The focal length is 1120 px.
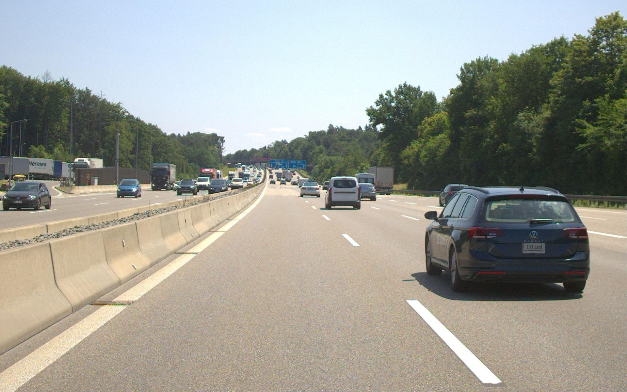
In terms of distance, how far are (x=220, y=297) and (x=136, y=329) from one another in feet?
10.6

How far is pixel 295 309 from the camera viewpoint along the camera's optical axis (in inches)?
531

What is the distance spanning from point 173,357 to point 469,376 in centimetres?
268

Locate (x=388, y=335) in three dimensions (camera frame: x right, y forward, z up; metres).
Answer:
(0.76, 11.14, -1.42)

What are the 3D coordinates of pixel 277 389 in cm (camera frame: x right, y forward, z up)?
(-25, 826, -145)

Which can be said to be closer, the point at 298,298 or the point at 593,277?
the point at 593,277

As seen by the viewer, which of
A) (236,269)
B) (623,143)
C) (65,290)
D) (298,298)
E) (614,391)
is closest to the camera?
(614,391)

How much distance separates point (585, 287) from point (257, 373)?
5471 millimetres

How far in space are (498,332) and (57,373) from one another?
15.6 feet

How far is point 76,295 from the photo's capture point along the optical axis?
13.0 m

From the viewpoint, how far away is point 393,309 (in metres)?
13.5

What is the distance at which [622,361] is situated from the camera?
9679 mm

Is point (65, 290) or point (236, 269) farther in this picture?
point (236, 269)

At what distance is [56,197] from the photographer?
57884mm

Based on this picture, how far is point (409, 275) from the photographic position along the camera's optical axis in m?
18.2

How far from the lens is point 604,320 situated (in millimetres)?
12533

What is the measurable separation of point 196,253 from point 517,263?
467 inches

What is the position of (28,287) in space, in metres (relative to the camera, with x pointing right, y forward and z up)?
(-2.83, 11.19, -0.95)

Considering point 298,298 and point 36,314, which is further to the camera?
point 298,298

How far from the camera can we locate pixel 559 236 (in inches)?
514

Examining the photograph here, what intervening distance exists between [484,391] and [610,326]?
4227 mm

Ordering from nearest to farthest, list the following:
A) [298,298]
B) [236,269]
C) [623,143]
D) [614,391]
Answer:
[614,391], [298,298], [236,269], [623,143]

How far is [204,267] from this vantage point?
1971 cm
